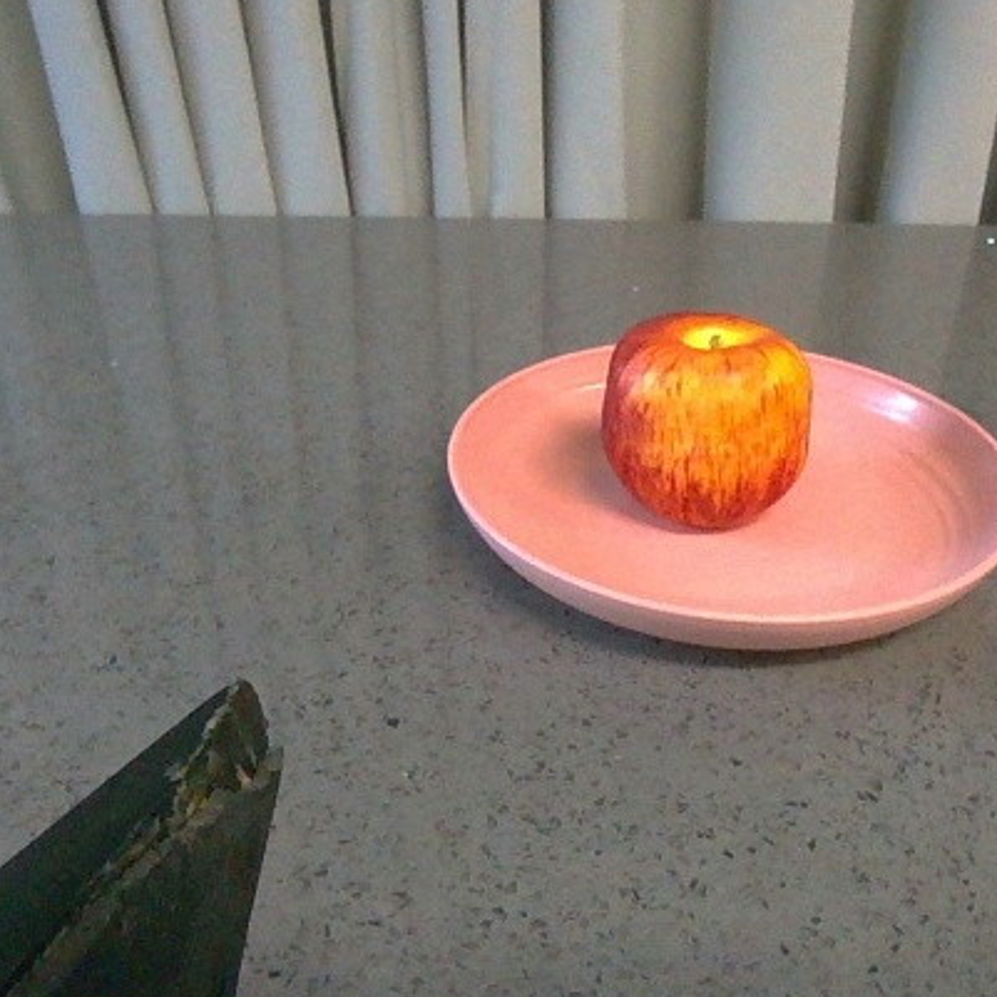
With respect to the fingers, the apple located at (x=707, y=408) is located on the right.
The distance separating the plate located at (x=901, y=515) from the fingertips is twenty-seven centimetres.
Moving straight along its axis, the tool tip reaches the level of the apple located at (x=707, y=408) after twenty centimetres.
